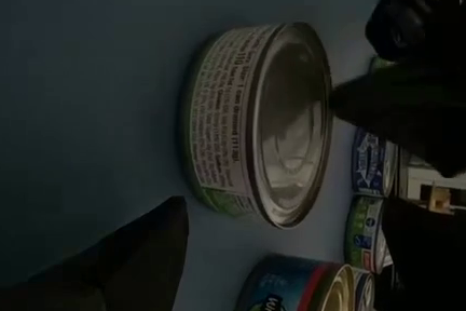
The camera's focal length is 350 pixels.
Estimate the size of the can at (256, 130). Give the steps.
Real size ≈ 6.9 cm
Opposite edges: (256, 27), (256, 214)
Size in pixels = 214 - 27 = 187 px
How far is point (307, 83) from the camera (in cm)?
14.7
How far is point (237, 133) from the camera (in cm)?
11.6
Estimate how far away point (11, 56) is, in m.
0.08
